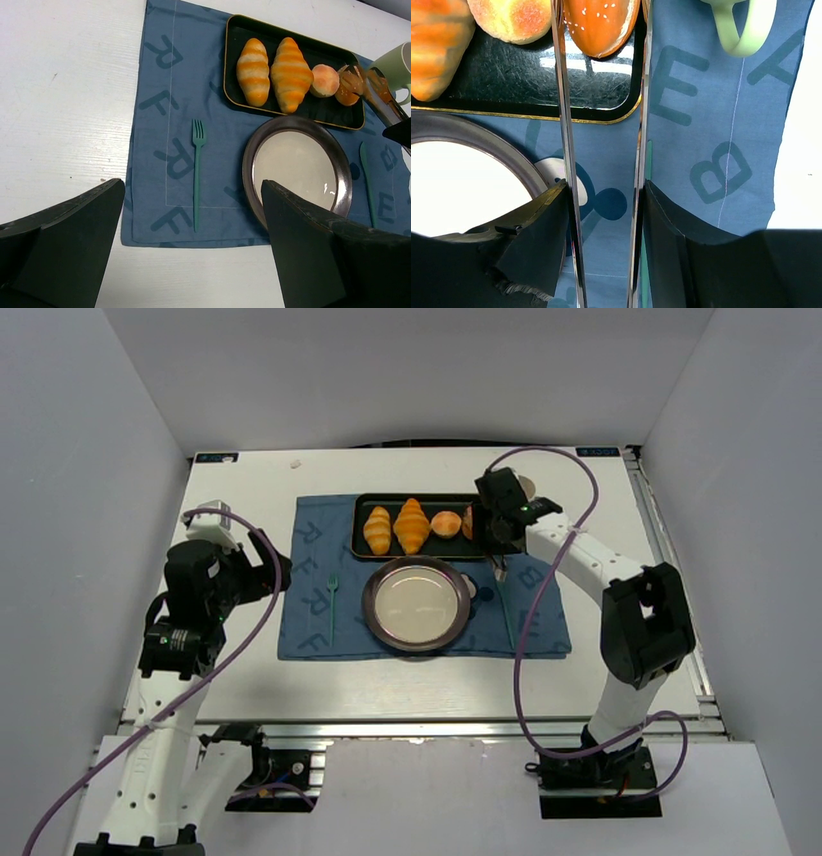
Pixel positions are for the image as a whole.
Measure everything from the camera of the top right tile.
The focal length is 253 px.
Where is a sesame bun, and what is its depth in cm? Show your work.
Location: (600, 22)
Edge pixels: (568, 29), (633, 29)
Size in the image = 633 − 568 = 65 px
Real size ≈ 4.7 cm
Depth = focal length × real size ÷ size in the image = 253 × 4.7 ÷ 65 = 18.3 cm
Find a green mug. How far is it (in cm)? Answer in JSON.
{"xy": [742, 49], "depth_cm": 14.3}
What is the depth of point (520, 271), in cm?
7.3
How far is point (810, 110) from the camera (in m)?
0.22
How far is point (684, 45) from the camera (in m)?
0.20
